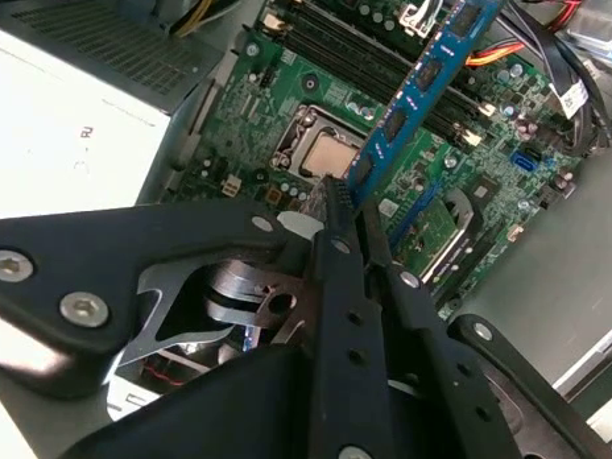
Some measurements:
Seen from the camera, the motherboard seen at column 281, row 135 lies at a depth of 14 inches.
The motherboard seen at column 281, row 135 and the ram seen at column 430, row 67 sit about 9 inches from each other.
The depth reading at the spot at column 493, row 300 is 16 inches.
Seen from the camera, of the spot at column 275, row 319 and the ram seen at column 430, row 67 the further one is the ram seen at column 430, row 67.
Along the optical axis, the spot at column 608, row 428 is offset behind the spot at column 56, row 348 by 17 inches.
